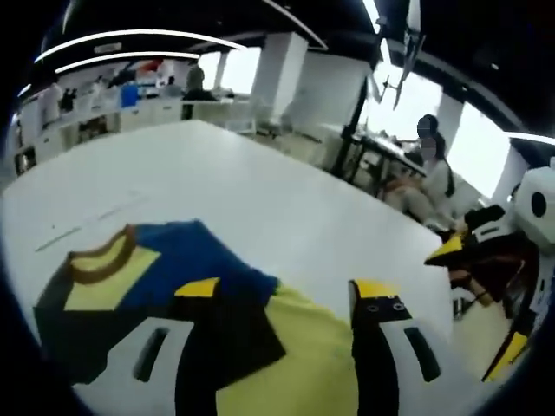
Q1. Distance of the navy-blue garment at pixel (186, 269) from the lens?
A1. approximately 17.8 centimetres

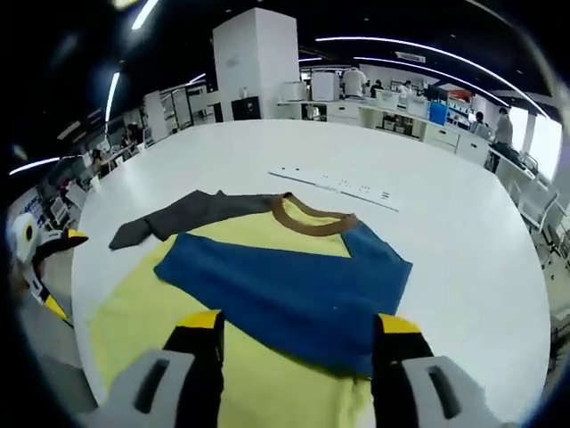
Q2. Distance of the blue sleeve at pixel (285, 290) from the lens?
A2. approximately 19.0 centimetres

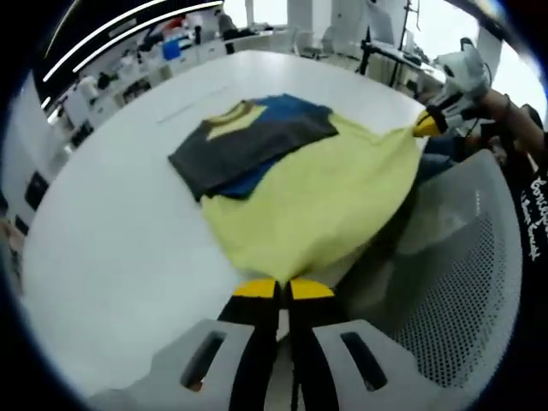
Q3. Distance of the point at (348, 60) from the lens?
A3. approximately 319.0 centimetres

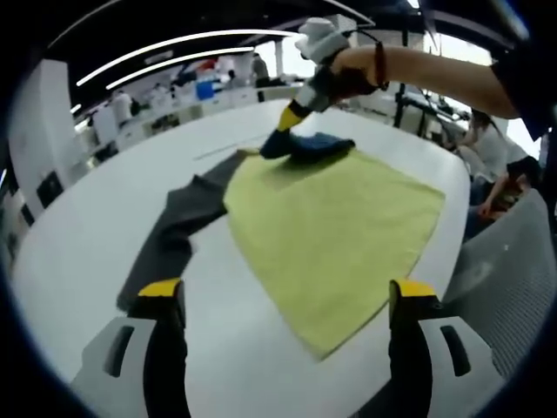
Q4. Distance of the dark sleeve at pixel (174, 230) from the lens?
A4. approximately 22.6 centimetres

